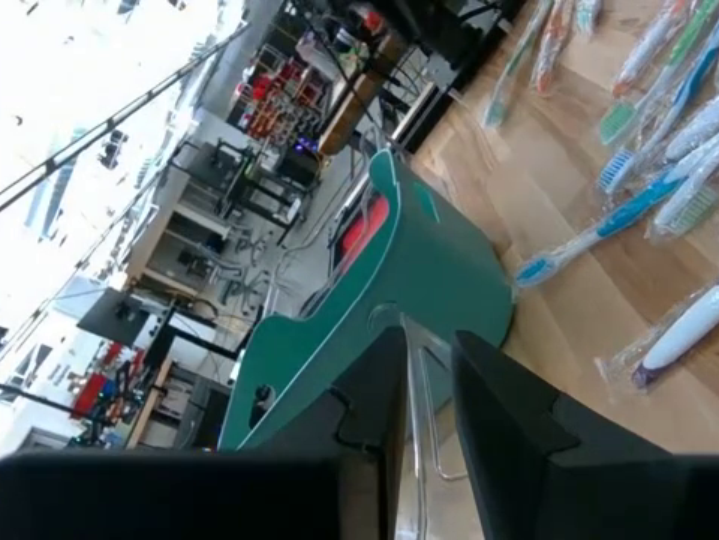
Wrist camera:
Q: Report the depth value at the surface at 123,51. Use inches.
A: 159.9 in
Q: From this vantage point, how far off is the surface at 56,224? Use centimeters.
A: 380.9 cm
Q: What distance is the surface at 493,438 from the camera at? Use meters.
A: 0.075 m
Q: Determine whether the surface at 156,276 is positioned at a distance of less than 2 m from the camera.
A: no
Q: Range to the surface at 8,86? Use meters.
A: 3.417 m
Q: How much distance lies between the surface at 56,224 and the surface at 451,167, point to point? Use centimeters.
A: 402.8 cm
